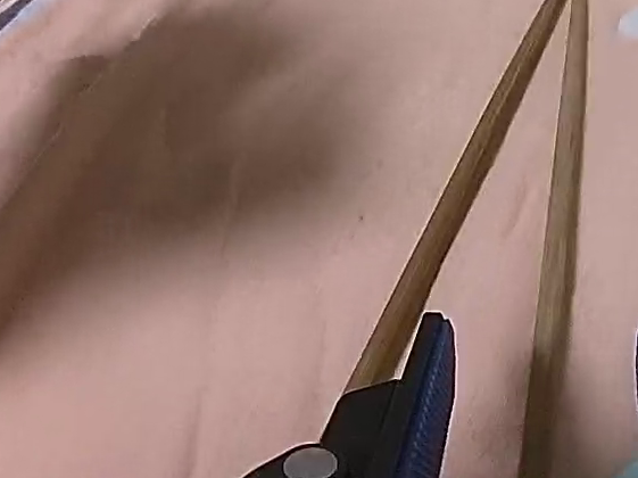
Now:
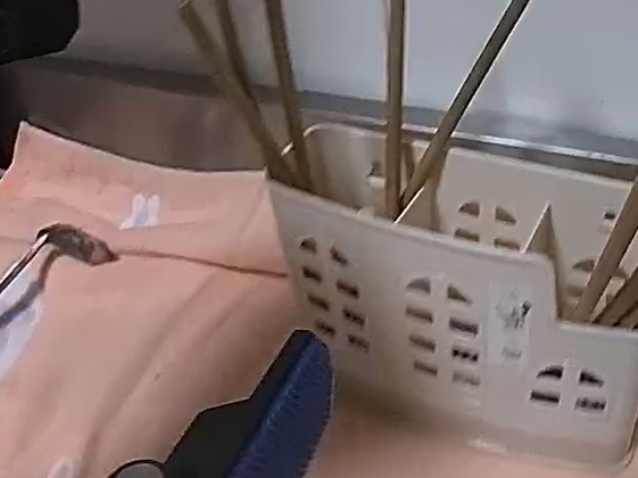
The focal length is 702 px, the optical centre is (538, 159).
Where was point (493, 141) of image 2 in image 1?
out of view
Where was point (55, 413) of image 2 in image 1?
out of view
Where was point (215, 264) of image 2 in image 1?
out of view
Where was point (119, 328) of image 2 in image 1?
out of view
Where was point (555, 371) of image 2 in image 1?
out of view
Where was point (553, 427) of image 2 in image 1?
out of view
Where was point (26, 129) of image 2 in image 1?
out of view
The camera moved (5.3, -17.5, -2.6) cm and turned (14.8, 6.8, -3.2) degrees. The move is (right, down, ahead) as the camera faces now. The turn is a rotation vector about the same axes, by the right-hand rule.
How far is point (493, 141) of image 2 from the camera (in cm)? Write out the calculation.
In image 1: out of view, so can't triangulate
Estimated depth ~ 42.0 cm
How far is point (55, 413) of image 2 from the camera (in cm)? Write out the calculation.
In image 1: out of view, so can't triangulate
Estimated depth ~ 32.8 cm
